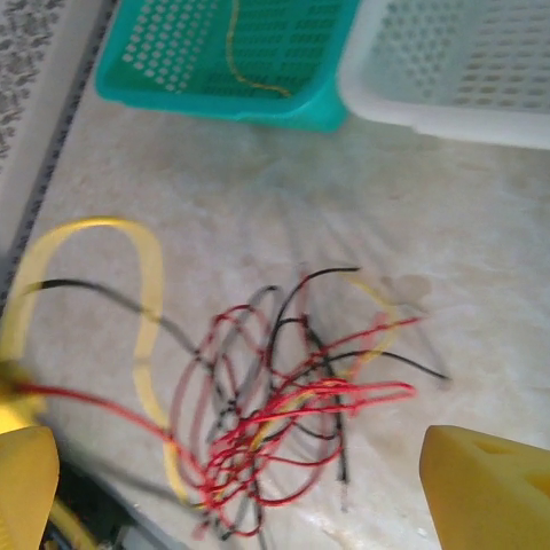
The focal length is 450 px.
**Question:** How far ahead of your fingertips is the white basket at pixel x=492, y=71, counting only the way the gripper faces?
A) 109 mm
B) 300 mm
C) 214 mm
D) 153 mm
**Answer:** B)

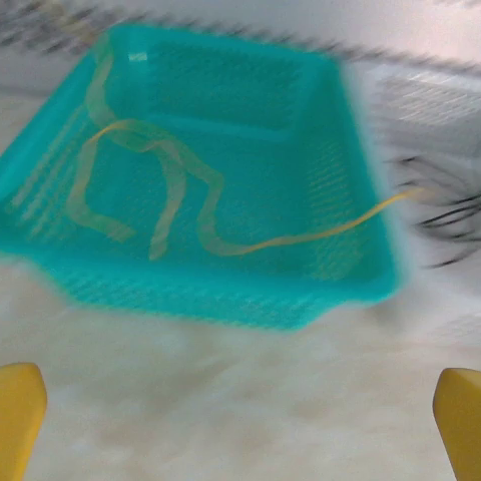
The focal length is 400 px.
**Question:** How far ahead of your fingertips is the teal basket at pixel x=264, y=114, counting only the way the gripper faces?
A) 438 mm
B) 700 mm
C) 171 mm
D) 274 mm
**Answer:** A)

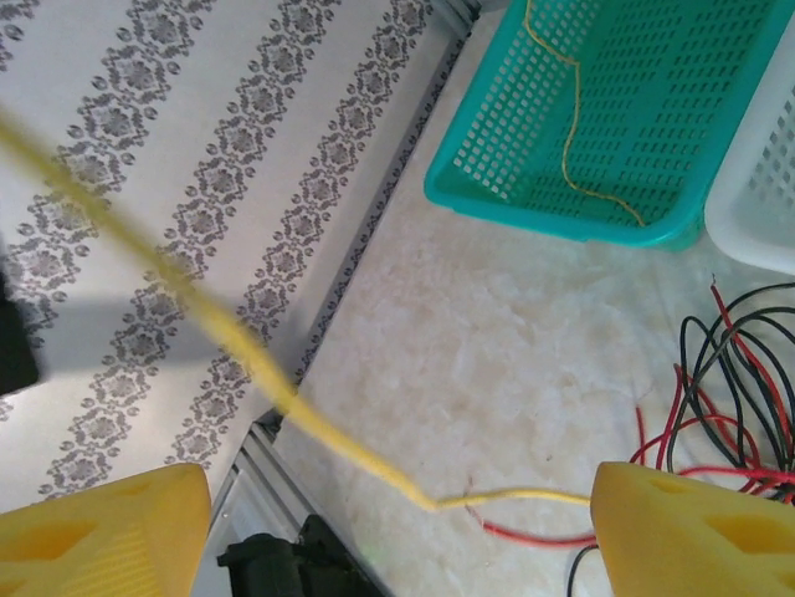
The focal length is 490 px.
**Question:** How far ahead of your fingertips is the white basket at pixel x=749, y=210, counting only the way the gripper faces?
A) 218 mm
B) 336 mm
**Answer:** A)

